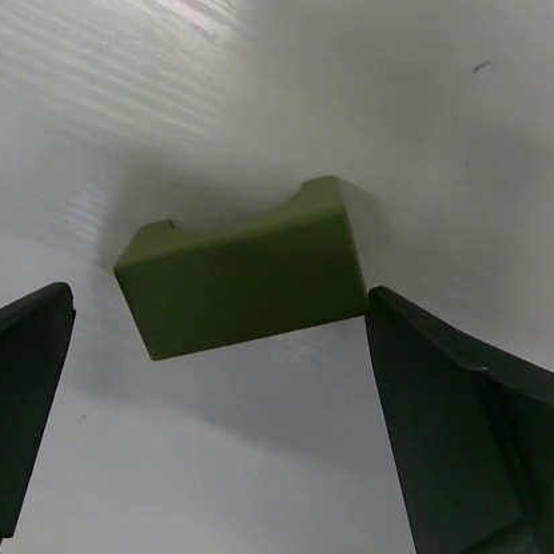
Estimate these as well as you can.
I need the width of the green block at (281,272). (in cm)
3.0 cm
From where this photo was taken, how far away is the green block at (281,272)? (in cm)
12.8 cm
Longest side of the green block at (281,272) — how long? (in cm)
5.9 cm
